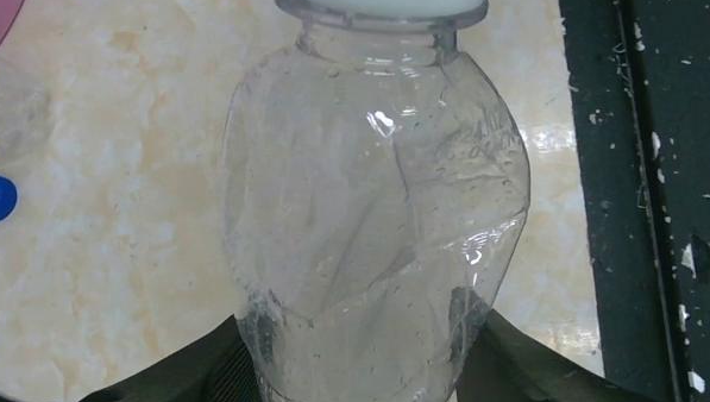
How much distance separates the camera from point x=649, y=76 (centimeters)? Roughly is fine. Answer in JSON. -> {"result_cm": 29}
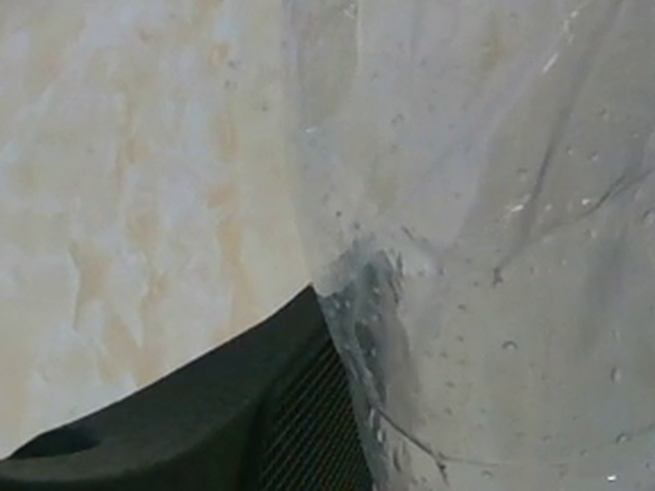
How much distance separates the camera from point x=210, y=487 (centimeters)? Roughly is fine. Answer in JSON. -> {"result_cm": 7}
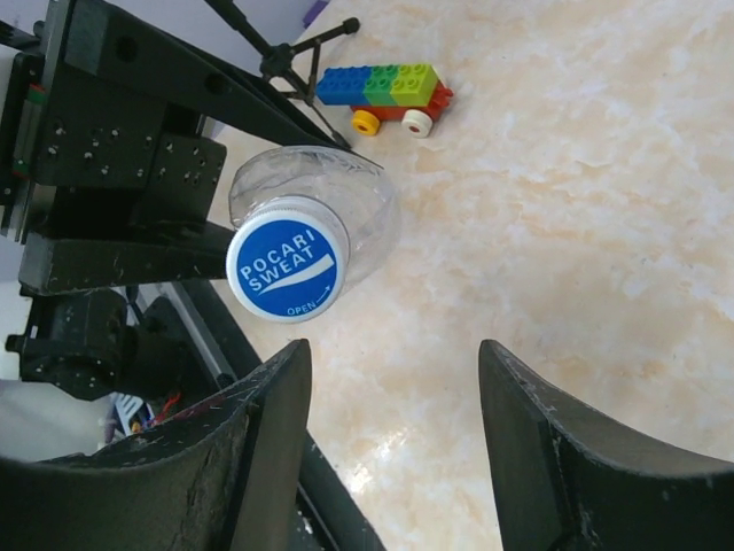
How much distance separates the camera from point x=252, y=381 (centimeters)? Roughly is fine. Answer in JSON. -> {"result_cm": 11}
